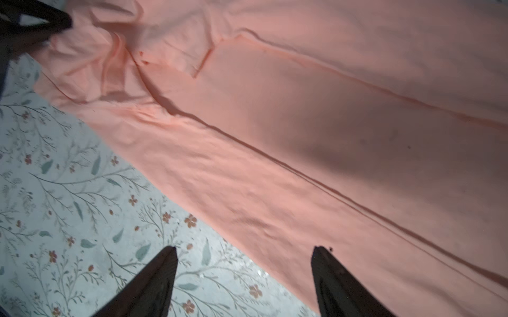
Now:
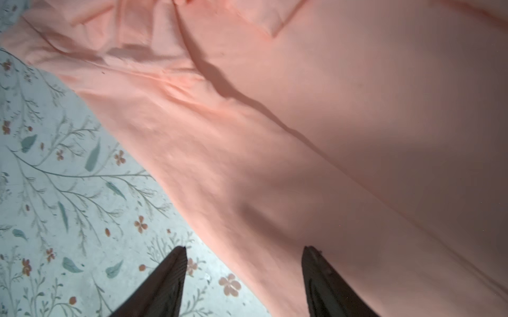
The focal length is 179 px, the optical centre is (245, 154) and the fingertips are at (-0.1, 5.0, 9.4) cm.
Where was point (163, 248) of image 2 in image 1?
[148, 211]
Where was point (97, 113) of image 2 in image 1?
[99, 135]
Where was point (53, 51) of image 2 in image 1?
[65, 99]
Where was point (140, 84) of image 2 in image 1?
[120, 114]
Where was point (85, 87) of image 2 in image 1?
[88, 119]
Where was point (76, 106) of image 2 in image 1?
[81, 134]
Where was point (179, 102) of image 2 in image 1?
[147, 122]
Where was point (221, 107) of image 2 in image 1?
[172, 121]
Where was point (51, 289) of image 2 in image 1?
[73, 266]
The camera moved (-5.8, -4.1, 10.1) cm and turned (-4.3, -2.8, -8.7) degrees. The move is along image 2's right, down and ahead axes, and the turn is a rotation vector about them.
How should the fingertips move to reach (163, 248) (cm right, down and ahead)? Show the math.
In image 1: (148, 211)
Lens distortion: small
Corrected for the turn = (148, 211) rotated by (4.3, 2.8, 8.7) degrees = (154, 181)
Parallax in y = 181 − 248 = -67 px
Pixels from centre = 181 − 154 = 27 px
Depth = (focal length × move down − pixels from centre × move ahead) / parallax = (179 × (-4.1) − 27 × 10.1) / (-67) = (-733.9 − 272.7) / (-67) = -1006.6 / (-67) = 15.0 cm
Right of the camera ≈ -7.0 cm
Down from the camera ≈ 7.5 cm
From the fingertips = (right, down, depth) − fingertips = (-7.0, 7.5, 15.0) − (-0.1, 5.0, 9.4) = (-6.9, 2.5, 5.6) cm
Between the fingers? no
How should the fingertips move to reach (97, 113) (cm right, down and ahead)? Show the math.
In image 1: (99, 135)
Lens distortion: small, but non-square pixels can throw off triangulation
Depth by eye ≈ 16.7 cm
Right of the camera ≈ -13.8 cm
Down from the camera ≈ -3.6 cm
From the fingertips = (right, down, depth) − fingertips = (-13.8, -3.6, 16.7) − (-0.1, 5.0, 9.4) = (-13.7, -8.6, 7.3) cm
Between the fingers? no
